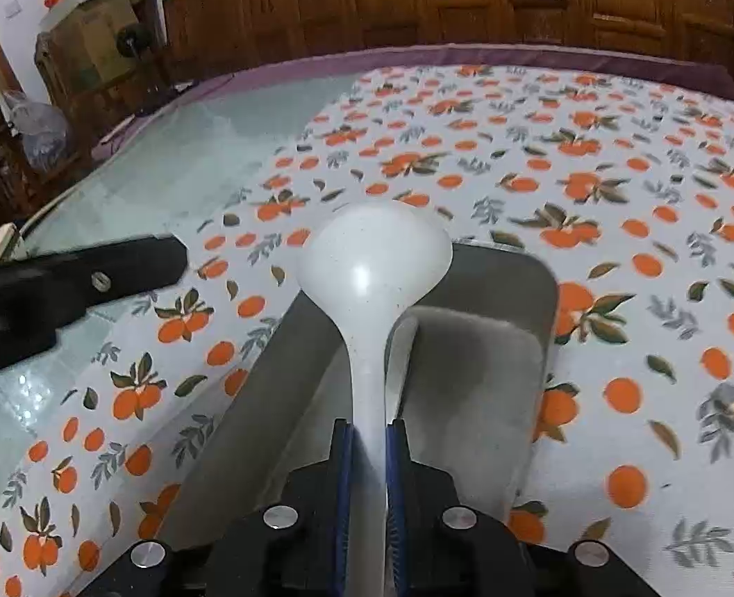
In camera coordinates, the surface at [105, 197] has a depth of 58.5 cm.
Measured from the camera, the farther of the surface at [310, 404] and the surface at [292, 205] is the surface at [292, 205].
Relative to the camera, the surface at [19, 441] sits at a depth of 26.8 cm.
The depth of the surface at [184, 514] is 14.9 cm.
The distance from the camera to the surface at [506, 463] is 17.8 cm.
